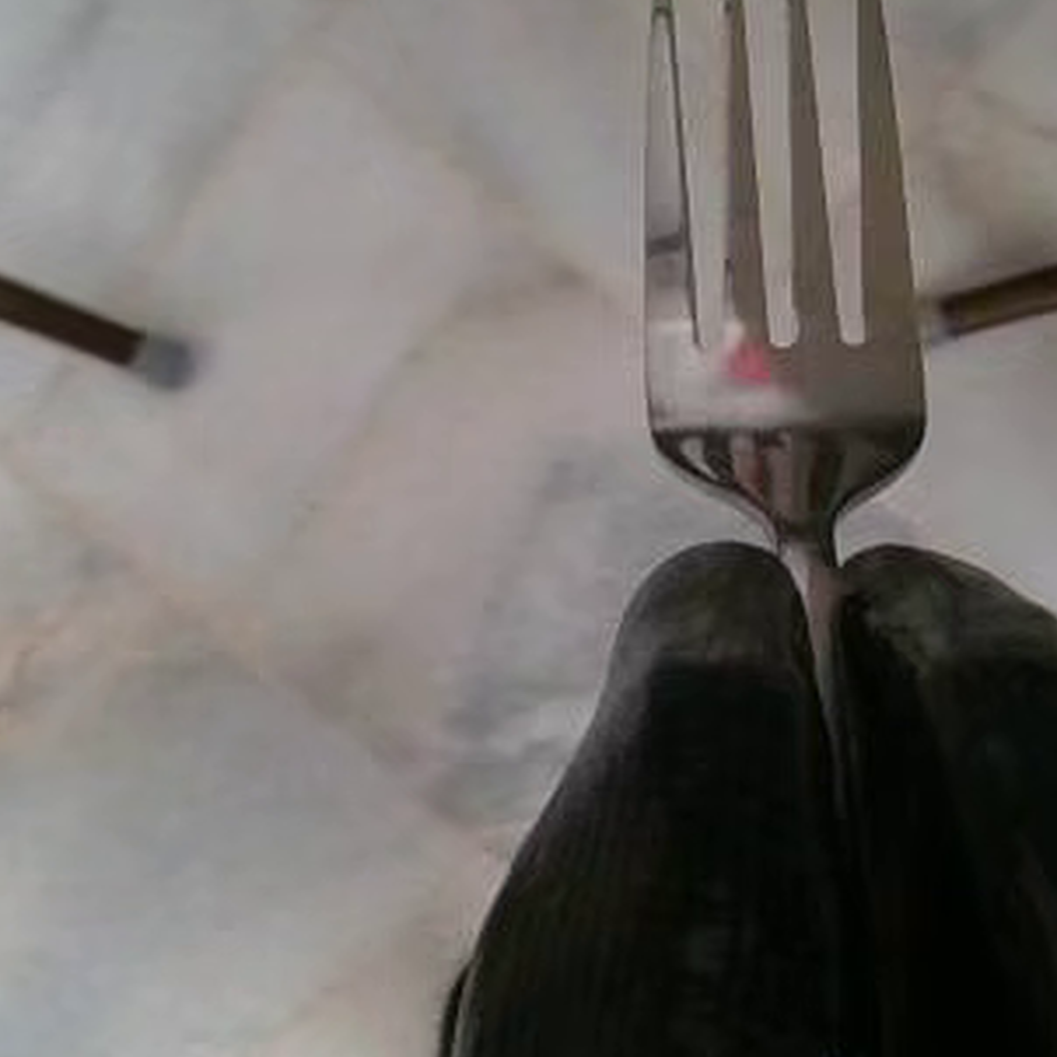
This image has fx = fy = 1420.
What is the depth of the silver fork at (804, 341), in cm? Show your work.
True size ≈ 2.2 cm
Edge pixels: (646, 357), (914, 330)
Size in the image = √((914 − 646)² + (357 − 330)²) = 269 px
Depth = focal length × true size / size in the image = 1420 × 2.2 / 269 = 11.6 cm
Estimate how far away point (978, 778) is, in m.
0.07
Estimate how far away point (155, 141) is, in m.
0.73
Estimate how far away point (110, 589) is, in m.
0.69
